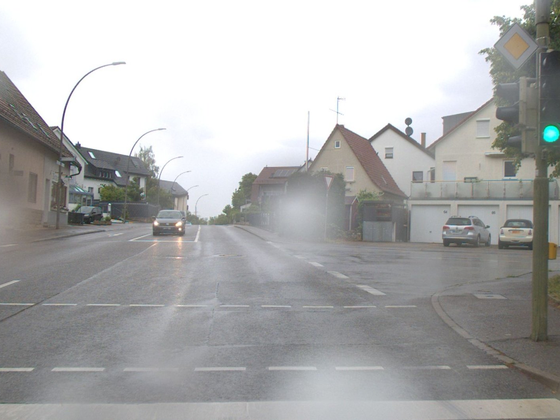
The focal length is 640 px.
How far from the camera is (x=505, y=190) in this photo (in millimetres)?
41829

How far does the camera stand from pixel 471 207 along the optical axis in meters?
37.5

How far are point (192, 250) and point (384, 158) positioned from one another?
51.2m

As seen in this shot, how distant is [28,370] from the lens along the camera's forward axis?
6226 mm

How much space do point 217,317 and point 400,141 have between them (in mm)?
64690

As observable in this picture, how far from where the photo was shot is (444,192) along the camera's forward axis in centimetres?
3858

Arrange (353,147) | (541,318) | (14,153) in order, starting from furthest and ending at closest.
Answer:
1. (353,147)
2. (14,153)
3. (541,318)

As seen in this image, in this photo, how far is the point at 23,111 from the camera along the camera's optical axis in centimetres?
4008

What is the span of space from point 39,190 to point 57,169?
4.50m

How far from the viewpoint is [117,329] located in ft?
27.4

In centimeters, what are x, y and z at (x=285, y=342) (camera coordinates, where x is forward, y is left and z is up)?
(764, -7, -152)

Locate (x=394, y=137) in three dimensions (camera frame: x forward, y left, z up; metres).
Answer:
(72.14, -13.04, 7.85)

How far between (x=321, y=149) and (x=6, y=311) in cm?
5395

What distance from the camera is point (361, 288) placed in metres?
13.0

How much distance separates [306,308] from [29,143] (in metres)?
29.6

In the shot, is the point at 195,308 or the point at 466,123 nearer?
the point at 195,308

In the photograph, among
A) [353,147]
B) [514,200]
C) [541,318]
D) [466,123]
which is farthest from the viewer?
[353,147]

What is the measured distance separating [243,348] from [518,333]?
347 centimetres

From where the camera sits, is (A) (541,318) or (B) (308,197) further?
(B) (308,197)

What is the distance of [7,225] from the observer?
32.8 metres

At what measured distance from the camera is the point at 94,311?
386 inches

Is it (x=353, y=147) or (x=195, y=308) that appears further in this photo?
(x=353, y=147)

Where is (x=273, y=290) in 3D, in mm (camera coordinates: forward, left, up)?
(12414, 123, -1501)
